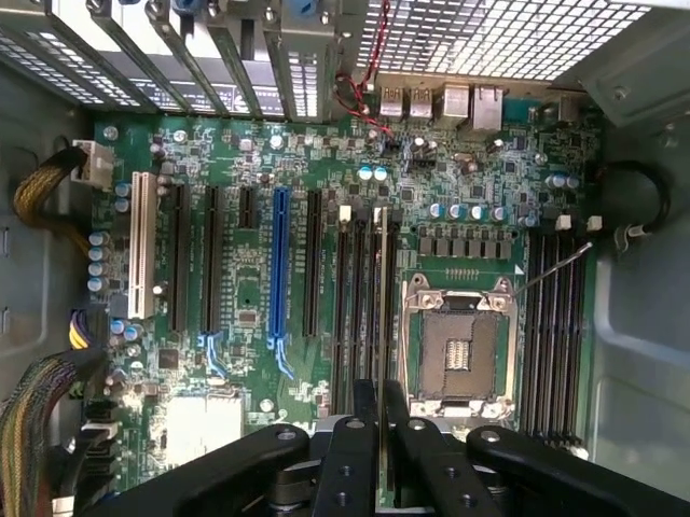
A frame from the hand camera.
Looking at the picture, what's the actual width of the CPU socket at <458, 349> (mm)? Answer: 77 mm.
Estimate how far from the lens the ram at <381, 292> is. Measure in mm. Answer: 266 mm.
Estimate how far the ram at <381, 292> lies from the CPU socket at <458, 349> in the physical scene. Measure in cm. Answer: 6.3 cm.
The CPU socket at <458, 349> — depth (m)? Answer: 0.272 m.
